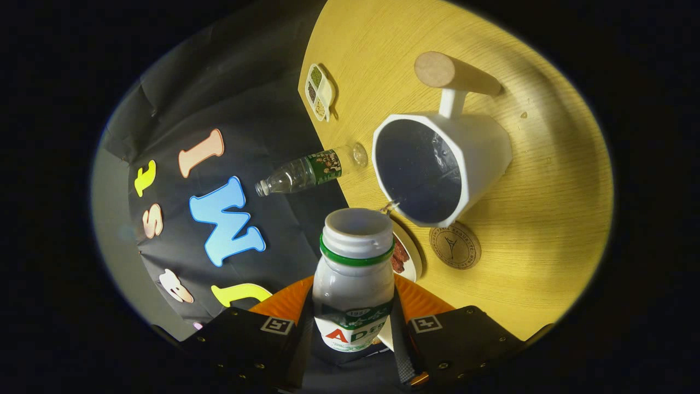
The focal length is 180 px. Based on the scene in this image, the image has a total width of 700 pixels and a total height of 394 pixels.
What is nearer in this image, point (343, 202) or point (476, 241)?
point (476, 241)

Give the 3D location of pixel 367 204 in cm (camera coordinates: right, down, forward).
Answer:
(3.6, 0.1, 50.6)

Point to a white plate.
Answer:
[407,257]

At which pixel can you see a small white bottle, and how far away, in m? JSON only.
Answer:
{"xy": [354, 279], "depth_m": 0.093}

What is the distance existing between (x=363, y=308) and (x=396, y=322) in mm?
22

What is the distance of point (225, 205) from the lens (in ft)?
2.013

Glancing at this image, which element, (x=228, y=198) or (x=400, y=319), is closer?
(x=400, y=319)

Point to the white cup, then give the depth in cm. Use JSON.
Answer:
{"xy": [481, 158], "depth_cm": 8.9}

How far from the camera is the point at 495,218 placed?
176 mm

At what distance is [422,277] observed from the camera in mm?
399

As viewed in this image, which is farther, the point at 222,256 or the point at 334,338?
the point at 222,256

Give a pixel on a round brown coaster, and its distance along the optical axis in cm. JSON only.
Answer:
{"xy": [454, 245], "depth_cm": 25.4}

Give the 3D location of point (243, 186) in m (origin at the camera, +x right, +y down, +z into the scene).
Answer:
(-0.468, -0.083, 0.649)

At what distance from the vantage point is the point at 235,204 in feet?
2.056

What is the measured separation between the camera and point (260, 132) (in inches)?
27.32

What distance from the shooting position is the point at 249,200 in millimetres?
643

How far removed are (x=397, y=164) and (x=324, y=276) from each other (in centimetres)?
12.4

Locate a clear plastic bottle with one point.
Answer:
[306, 172]

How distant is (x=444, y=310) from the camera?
0.077 meters

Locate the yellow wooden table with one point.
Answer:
(547, 230)

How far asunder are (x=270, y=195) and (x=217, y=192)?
0.874 feet

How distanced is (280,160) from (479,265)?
2.561 feet

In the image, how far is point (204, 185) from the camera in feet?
1.952
